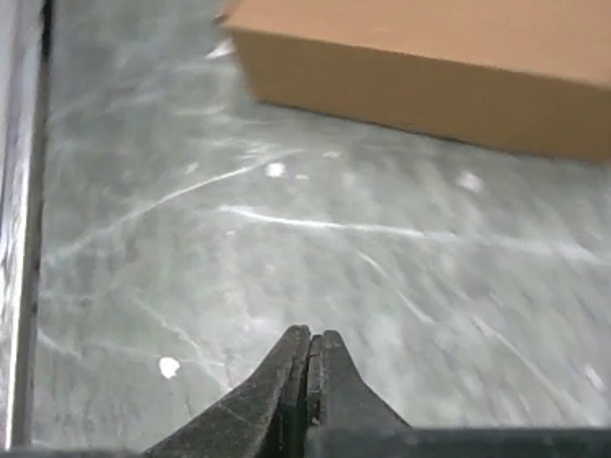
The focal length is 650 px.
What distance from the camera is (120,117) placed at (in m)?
0.363

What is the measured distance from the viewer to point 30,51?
0.407 metres

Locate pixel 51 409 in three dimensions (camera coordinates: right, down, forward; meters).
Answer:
(-0.118, 0.084, 0.301)

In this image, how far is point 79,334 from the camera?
31.4 centimetres

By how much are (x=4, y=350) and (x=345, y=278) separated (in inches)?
6.91

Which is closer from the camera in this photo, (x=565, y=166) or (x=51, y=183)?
(x=565, y=166)

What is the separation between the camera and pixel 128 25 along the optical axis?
39.1 cm

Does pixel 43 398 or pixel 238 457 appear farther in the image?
pixel 43 398

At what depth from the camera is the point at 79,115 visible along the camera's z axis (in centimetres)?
37.3

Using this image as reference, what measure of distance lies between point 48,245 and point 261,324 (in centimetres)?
13.1

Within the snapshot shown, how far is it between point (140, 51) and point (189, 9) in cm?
3.8

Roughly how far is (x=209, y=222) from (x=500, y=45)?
155 millimetres

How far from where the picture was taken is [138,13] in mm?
392

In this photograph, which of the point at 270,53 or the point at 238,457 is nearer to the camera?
the point at 238,457

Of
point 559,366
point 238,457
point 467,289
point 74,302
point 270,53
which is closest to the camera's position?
point 238,457

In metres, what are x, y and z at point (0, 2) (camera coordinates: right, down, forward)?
(-0.197, -0.147, 0.435)

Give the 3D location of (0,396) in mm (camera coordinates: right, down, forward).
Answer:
(-146, 81, 312)

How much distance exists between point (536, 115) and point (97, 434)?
0.234 m

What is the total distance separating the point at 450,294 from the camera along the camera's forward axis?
267 millimetres

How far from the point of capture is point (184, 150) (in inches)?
13.38

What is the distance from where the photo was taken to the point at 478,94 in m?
0.260

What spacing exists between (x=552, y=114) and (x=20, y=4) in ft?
1.129

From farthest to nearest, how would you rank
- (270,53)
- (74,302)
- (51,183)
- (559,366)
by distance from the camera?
(51,183), (74,302), (270,53), (559,366)
